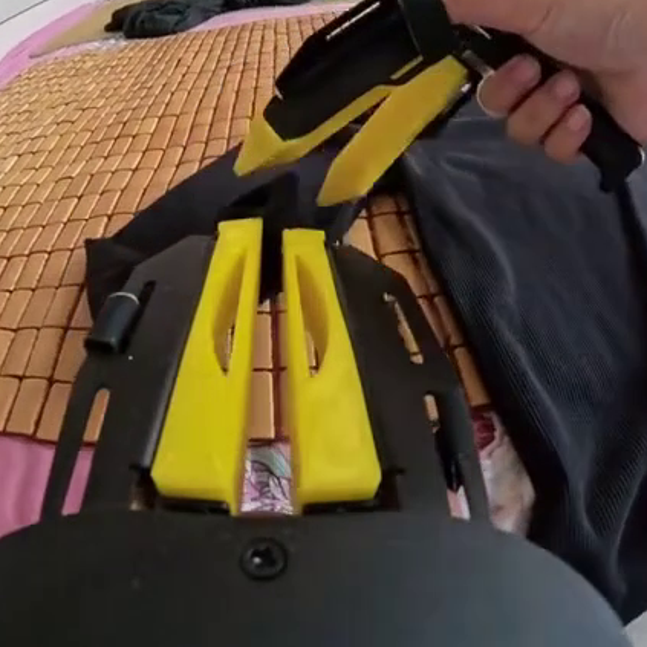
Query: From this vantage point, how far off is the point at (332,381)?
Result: The point at (332,381) sits about 82 millimetres away.
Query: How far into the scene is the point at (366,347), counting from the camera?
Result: I'd say 88 millimetres.
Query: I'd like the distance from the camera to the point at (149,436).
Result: It's about 69 millimetres away.
